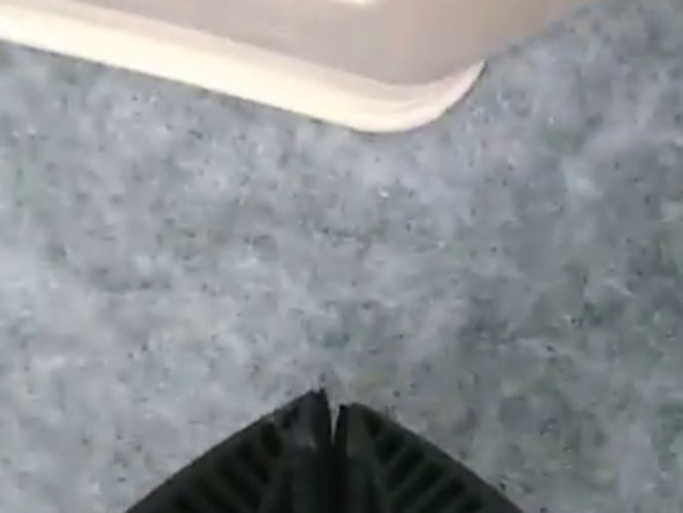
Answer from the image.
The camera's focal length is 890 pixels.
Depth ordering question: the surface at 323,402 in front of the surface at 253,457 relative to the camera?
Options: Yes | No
No
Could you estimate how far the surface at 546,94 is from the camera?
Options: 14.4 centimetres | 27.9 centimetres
14.4 centimetres
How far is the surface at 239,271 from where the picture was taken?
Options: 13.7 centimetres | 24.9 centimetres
13.7 centimetres
